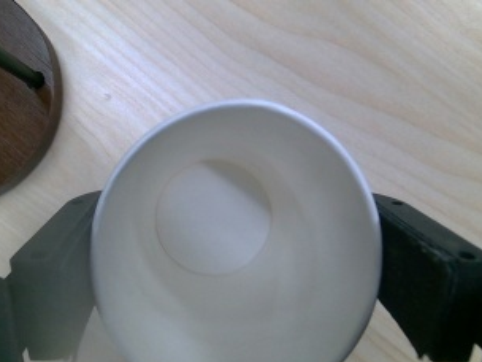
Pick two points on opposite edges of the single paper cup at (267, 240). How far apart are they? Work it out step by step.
Actual size ≈ 6.7 cm
Edges: (92, 240), (378, 240)
Size in pixels = 378 - 92 = 286 px
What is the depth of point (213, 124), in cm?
8.9
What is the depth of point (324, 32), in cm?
16.4
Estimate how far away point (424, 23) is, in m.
0.163
